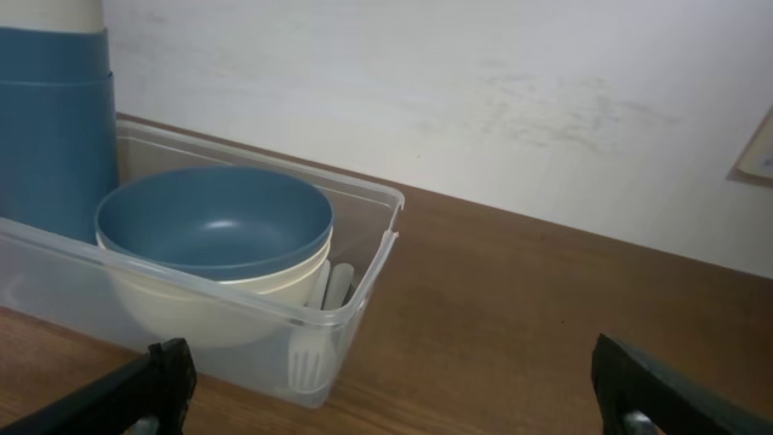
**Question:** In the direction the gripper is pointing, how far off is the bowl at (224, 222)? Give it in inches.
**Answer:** 10.4 in

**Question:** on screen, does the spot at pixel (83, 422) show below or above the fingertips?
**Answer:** below

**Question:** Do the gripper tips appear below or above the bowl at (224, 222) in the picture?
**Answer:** below

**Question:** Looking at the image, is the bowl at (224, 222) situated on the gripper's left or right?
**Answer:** left

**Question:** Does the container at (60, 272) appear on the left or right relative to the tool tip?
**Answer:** left

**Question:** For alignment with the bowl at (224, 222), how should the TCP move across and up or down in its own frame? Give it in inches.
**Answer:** left by 6.0 in, down by 3.5 in

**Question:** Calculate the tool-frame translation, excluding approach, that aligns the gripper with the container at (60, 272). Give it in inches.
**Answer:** left by 8.2 in, down by 2.6 in

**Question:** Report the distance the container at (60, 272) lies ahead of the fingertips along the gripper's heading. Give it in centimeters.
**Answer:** 13.8 cm

